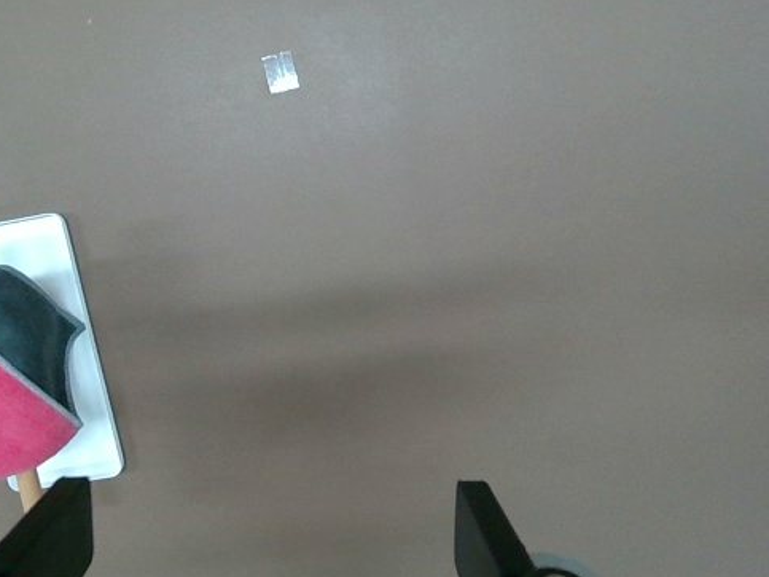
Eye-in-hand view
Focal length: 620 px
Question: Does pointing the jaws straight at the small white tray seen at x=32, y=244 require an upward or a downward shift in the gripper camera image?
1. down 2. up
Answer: 2

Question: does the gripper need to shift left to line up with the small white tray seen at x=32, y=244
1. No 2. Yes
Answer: 2

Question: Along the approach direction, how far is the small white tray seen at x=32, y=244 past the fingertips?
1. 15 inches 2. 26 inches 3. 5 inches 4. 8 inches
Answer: 1

